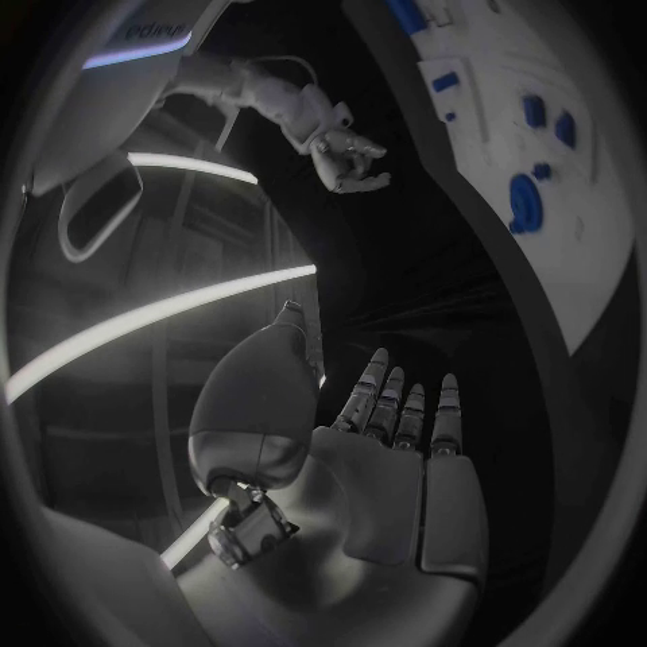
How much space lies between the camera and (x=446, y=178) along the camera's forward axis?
16.47 inches

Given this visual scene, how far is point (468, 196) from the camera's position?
324mm

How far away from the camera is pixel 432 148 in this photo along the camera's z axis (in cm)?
41.0

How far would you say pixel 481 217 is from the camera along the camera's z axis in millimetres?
297

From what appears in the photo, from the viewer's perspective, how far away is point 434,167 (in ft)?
1.600
